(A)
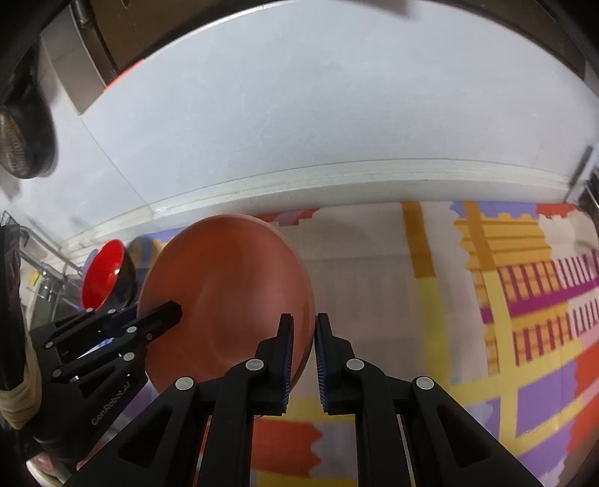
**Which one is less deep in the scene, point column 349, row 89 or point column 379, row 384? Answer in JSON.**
{"result": "point column 379, row 384"}

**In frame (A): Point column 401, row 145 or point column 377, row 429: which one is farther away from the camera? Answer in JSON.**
{"result": "point column 401, row 145"}

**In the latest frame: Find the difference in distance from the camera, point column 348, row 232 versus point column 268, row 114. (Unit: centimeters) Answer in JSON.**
{"result_cm": 6.6}

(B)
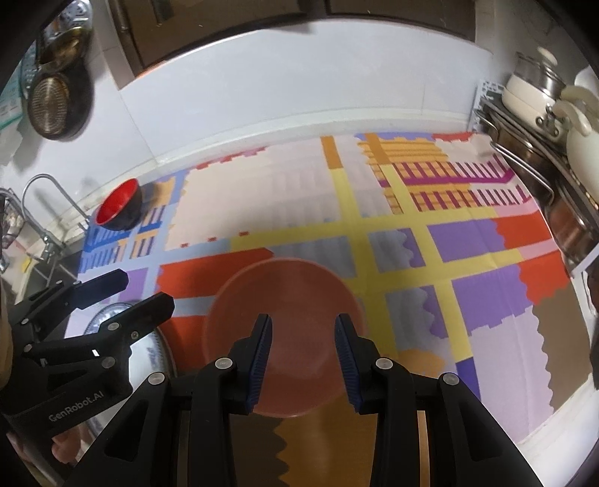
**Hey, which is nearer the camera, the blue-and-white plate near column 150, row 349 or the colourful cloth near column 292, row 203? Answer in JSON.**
{"result": "blue-and-white plate"}

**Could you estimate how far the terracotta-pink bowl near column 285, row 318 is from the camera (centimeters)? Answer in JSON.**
{"result_cm": 22.4}

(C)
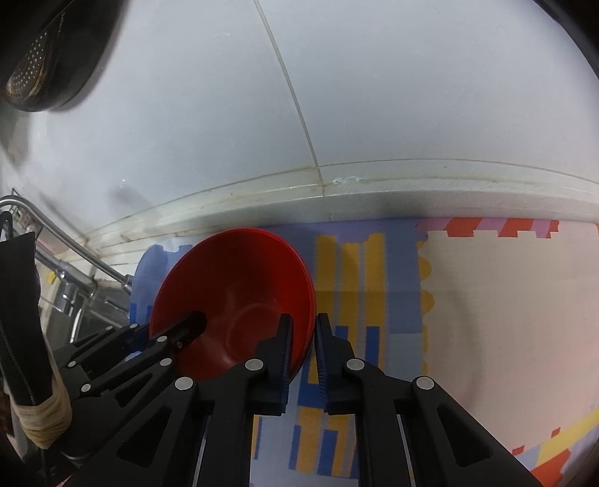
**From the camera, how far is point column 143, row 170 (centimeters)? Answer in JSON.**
{"result_cm": 18.1}

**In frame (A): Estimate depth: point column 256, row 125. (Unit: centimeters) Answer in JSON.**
{"result_cm": 20.1}

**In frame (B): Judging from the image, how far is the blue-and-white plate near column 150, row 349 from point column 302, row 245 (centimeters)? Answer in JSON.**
{"result_cm": 22.9}

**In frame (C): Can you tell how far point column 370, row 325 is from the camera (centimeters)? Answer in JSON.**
{"result_cm": 15.8}

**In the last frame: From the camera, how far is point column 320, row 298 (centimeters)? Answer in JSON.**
{"result_cm": 17.9}

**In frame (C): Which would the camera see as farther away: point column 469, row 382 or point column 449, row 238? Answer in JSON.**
{"result": "point column 449, row 238"}

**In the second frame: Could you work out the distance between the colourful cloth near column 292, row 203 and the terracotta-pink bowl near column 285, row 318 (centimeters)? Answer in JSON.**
{"result_cm": 17.8}

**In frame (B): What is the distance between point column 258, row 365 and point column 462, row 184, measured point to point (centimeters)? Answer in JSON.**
{"result_cm": 40.9}

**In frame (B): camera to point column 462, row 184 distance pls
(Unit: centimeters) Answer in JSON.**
{"result_cm": 31.5}

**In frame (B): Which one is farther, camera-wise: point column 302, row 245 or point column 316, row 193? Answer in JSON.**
{"result": "point column 316, row 193"}

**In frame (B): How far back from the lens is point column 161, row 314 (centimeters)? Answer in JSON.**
{"result_cm": 11.9}

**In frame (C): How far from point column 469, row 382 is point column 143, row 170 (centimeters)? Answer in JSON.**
{"result_cm": 33.7}

